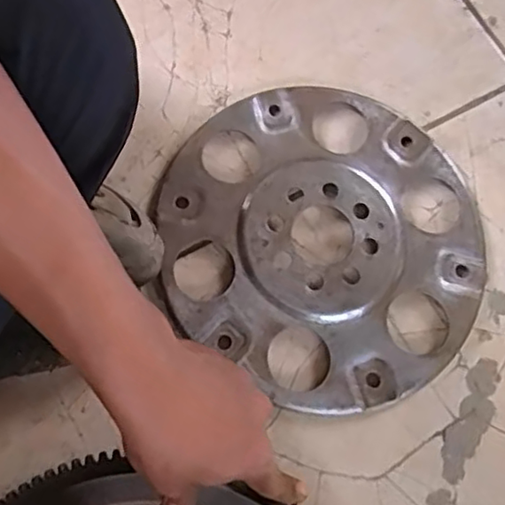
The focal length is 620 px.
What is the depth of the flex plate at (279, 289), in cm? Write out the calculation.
Endpoints: (156, 228), (483, 230)
True size ~ 26.8 cm
Apparent size = sqrt((483 - 156)**2 + (230 - 228)**2) = 327 px
Distance from the camera = focal length * true size / apparent size = 620 * 26.8 / 327 = 50.8 cm
